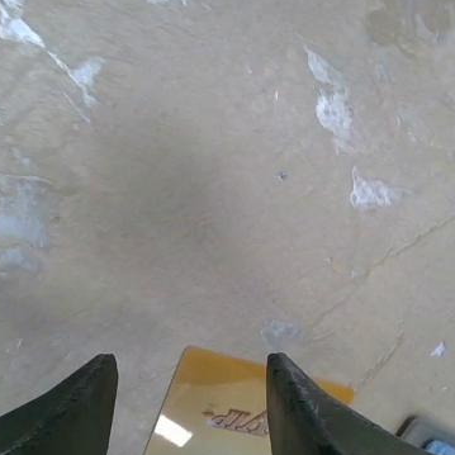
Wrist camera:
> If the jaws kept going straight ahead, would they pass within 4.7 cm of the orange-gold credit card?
No
